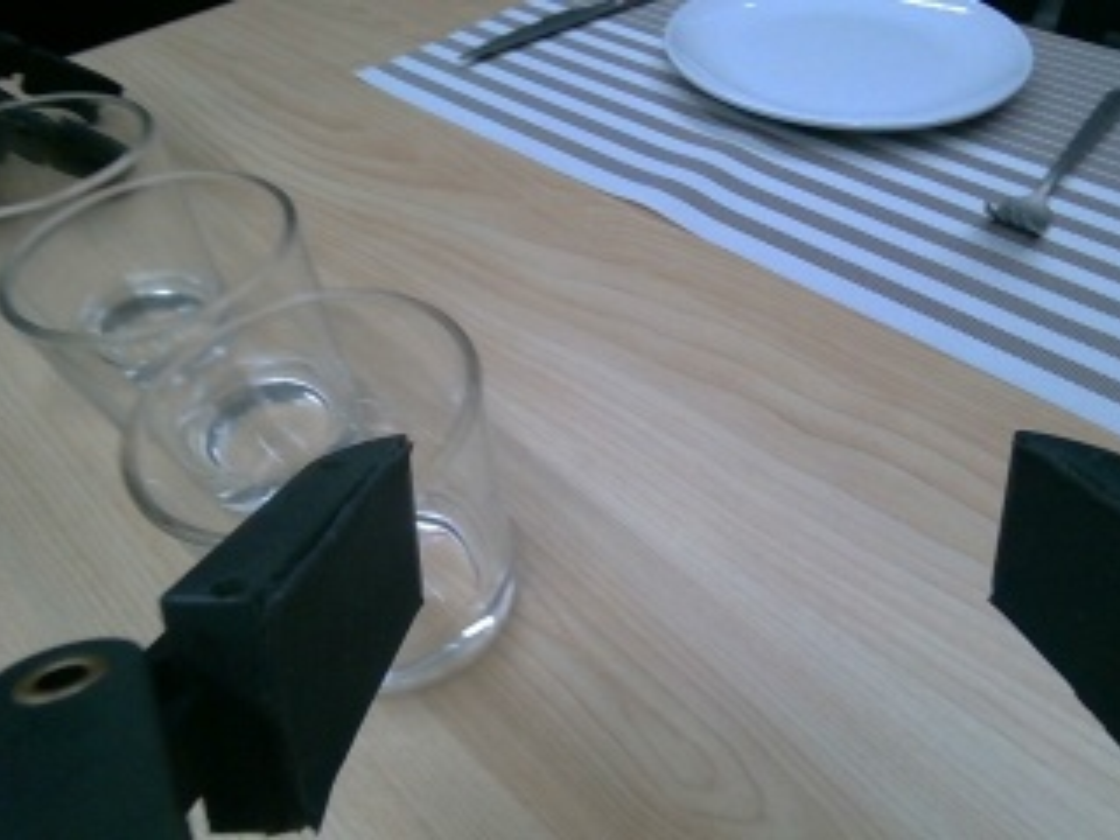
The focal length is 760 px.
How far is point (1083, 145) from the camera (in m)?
0.371
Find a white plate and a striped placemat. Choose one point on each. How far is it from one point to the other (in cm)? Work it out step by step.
White plate: pixel (873, 64), depth ≈ 42.8 cm
Striped placemat: pixel (1079, 313), depth ≈ 29.8 cm
Difference across the image ≈ 16.5 cm
Depth difference = 42.8 − 29.8 = 13.0 cm
Distance = √(difference across the image² + depth difference²) = √(16.5² + 13.0²) = 21.0 cm
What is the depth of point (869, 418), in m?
0.264
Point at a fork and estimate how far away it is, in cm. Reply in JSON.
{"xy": [1023, 211], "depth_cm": 32.9}
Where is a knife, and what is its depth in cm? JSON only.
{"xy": [502, 43], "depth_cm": 46.5}
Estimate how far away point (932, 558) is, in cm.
22.8
